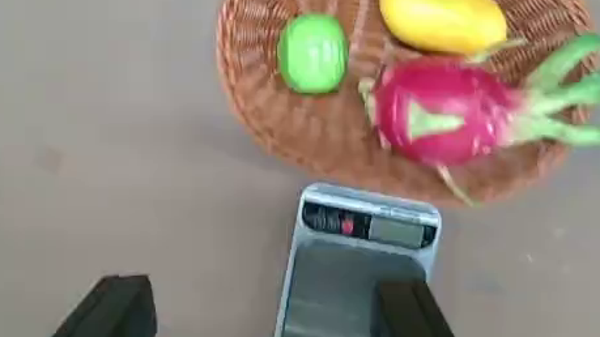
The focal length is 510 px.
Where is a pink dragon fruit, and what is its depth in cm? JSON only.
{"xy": [446, 114], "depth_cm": 40.4}
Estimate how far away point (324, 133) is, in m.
0.51
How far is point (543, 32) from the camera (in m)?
0.48
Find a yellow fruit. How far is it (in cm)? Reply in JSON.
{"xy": [434, 16], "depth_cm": 45.0}
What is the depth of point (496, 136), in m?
0.41
